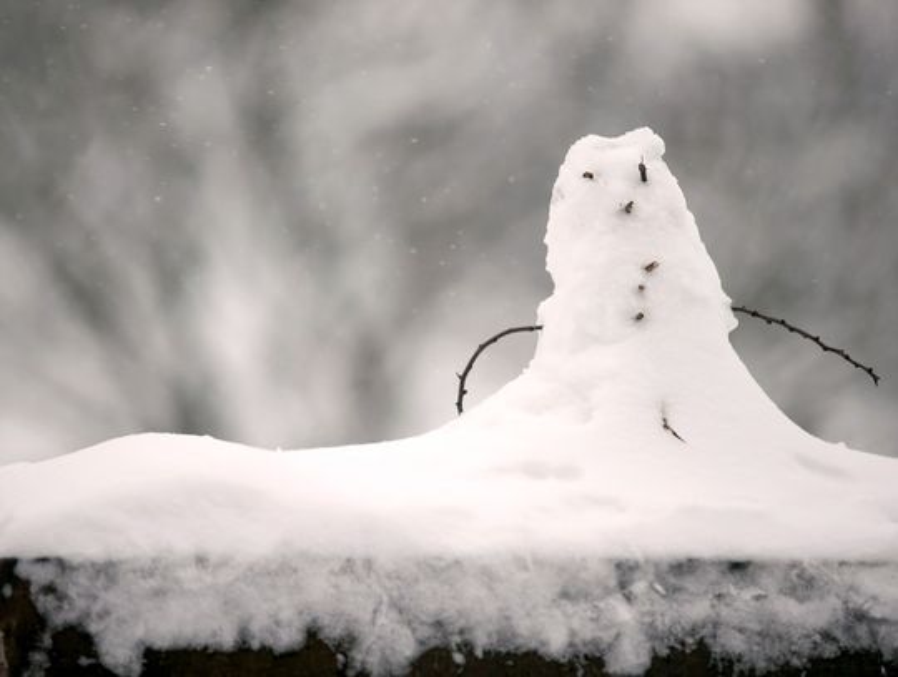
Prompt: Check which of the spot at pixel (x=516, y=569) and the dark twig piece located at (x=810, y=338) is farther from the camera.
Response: dark twig piece located at (x=810, y=338)

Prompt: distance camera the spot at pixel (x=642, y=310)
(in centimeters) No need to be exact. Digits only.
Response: 46

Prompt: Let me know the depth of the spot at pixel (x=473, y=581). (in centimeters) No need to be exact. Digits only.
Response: 33

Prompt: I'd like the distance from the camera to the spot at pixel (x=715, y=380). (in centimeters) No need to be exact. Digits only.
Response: 44

